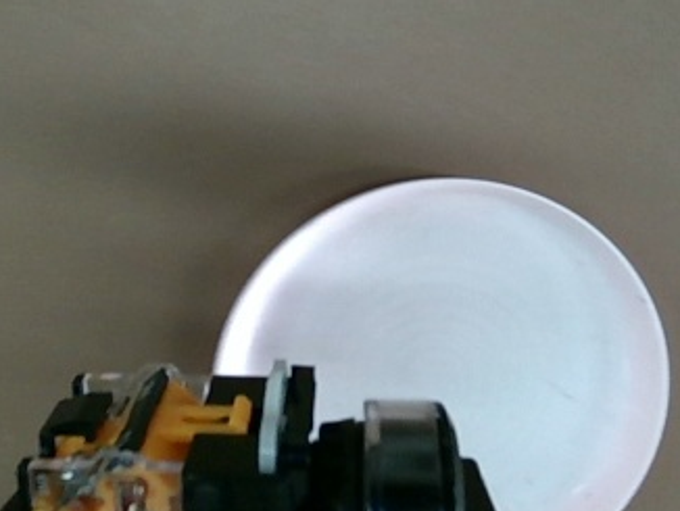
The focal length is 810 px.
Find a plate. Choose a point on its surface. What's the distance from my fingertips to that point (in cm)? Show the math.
Where the fingertips would meet: pixel (264, 493), depth ≈ 16.4 cm
Plate: pixel (468, 295), depth ≈ 33.5 cm
Ahead = object depth - fingertip depth = 33.5 - 16.4 = 17.1 cm
Right of the fingertips ≈ 7.3 cm
Down from the fingertips ≈ -2.0 cm
Straight-line distance = sqrt(ahead^2 + right^2 + down^2) = sqrt(17.1^2 + 7.3^2 + (-2.0)^2) = 18.7 cm
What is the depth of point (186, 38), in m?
0.31
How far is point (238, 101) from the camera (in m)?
0.32
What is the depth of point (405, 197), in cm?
31.9
